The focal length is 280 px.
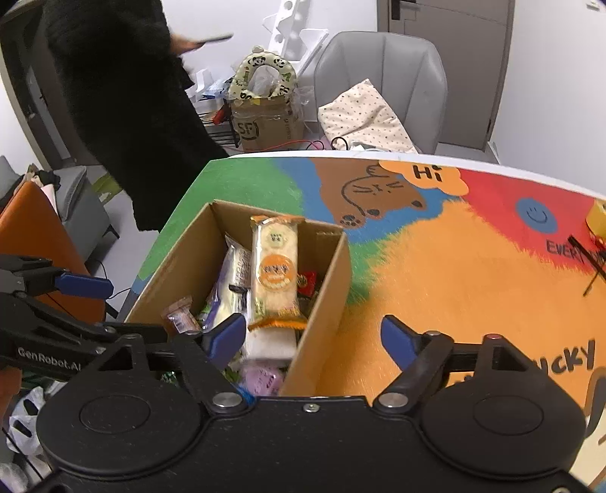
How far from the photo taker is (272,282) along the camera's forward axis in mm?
229

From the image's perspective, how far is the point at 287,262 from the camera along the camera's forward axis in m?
0.235

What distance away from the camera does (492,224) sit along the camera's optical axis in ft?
1.234

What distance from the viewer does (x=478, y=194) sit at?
0.420 metres

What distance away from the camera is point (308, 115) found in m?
1.704

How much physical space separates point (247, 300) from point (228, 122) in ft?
6.513

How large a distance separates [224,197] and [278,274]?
28.3cm

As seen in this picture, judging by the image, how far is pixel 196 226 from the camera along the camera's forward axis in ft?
0.928

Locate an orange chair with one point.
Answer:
[34, 243]

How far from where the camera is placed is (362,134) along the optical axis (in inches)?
35.76

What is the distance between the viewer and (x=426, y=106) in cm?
81.3

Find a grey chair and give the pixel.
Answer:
(383, 76)

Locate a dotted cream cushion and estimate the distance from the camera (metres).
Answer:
(364, 118), 0.894 metres

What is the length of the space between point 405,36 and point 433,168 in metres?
0.695

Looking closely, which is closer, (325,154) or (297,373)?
(297,373)

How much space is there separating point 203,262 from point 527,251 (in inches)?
17.63

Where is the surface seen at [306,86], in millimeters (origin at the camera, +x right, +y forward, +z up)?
(-34, 1585, 1039)

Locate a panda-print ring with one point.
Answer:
(263, 70)

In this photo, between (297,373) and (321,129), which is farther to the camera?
(321,129)

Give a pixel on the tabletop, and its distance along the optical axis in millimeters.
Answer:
(455, 266), 336 millimeters

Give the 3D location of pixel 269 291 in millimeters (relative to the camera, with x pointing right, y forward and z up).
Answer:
(-34, 226, -33)

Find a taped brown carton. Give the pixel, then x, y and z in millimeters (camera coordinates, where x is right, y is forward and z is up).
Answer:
[267,123], at (-276, 1644, 794)

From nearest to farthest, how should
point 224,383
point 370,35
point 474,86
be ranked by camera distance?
point 224,383, point 370,35, point 474,86
